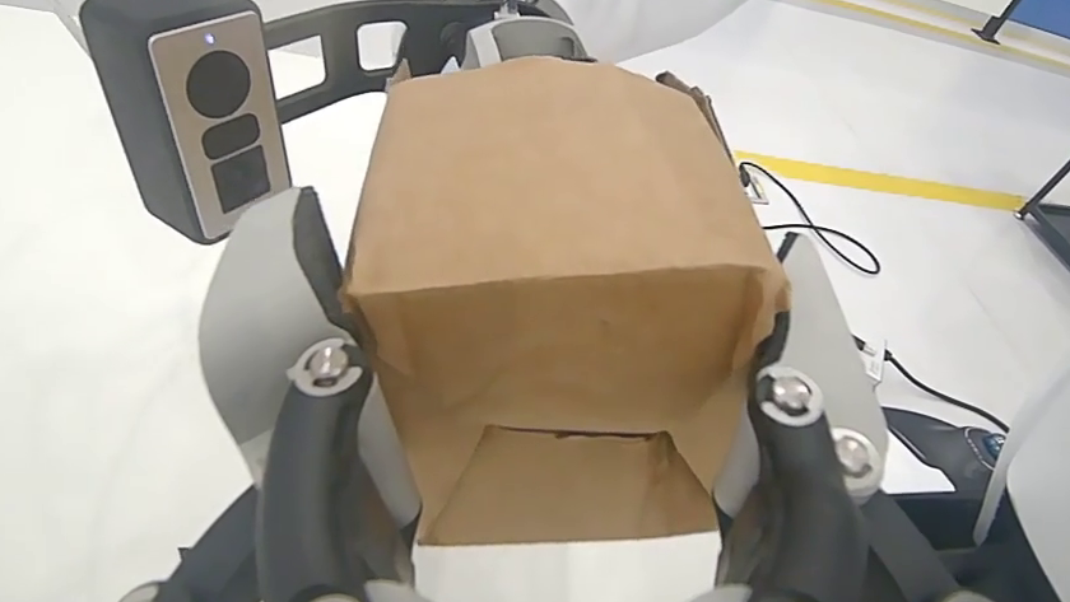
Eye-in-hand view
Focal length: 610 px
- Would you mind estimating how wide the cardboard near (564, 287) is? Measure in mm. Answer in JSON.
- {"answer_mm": 68}
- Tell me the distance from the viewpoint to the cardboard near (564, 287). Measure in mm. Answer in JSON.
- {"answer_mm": 94}
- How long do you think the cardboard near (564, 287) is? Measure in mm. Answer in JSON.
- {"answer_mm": 100}
